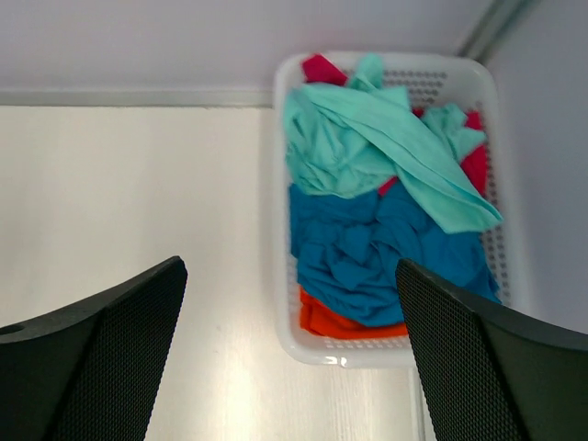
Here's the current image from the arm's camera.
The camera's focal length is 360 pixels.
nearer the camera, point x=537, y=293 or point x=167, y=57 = point x=537, y=293
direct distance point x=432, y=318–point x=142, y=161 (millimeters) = 480
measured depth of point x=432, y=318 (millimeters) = 109
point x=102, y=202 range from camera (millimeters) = 485
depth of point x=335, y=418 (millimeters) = 432
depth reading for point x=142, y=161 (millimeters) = 500
